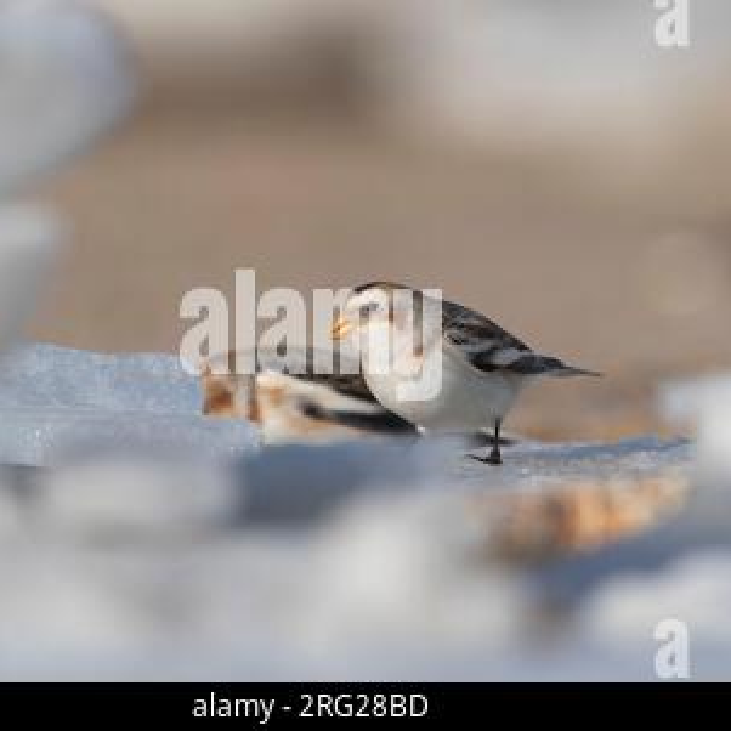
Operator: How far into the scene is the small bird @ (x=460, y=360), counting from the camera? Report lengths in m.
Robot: Roughly 1.803 metres
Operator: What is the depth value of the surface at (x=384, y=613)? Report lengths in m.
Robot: Roughly 1.475 metres
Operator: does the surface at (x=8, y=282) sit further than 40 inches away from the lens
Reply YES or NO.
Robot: YES
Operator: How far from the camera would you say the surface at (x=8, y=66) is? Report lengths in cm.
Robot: Roughly 159.2 centimetres
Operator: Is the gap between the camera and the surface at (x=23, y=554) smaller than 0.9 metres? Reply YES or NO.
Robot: NO
